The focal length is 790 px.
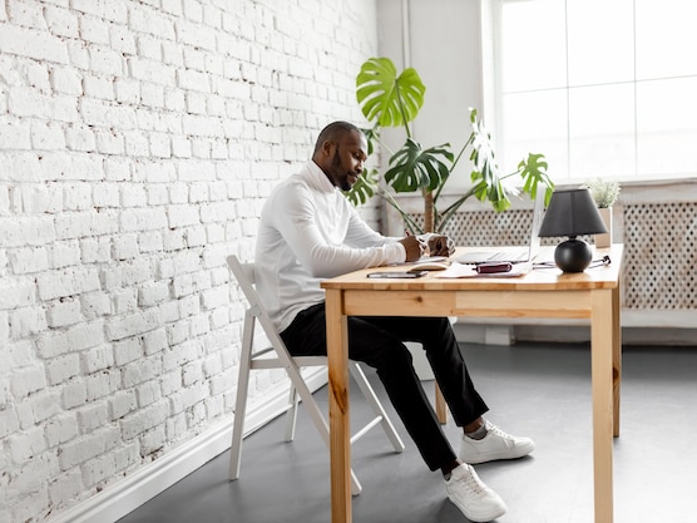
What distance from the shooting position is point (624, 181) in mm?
4483

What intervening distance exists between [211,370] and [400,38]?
277cm

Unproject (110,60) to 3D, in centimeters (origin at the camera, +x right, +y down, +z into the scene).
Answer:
(-76, -64, 253)

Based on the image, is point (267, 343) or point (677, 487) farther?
point (267, 343)

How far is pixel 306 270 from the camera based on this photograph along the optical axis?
2.68 metres

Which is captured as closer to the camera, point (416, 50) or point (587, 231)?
point (587, 231)

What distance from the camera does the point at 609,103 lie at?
479 centimetres

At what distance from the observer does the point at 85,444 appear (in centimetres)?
241

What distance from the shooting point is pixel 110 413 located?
252cm

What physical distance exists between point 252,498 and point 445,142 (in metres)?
2.90

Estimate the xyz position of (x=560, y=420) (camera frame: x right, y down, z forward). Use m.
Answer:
(0.88, 0.66, 3.25)

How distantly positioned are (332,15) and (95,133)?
218 cm

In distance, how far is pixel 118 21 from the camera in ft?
8.42

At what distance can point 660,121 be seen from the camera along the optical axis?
4.69 meters

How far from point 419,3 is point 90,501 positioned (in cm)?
362

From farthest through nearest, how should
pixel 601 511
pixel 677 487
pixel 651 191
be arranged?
pixel 651 191
pixel 677 487
pixel 601 511

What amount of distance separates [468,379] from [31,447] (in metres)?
1.42

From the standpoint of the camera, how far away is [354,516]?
2457 mm

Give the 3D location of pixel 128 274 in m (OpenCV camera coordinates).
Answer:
(-0.72, 0.04, 2.61)

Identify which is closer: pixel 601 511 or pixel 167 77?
pixel 601 511

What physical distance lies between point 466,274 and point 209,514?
1125 mm

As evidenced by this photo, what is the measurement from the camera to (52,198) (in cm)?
228

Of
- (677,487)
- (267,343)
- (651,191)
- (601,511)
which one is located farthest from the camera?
(651,191)
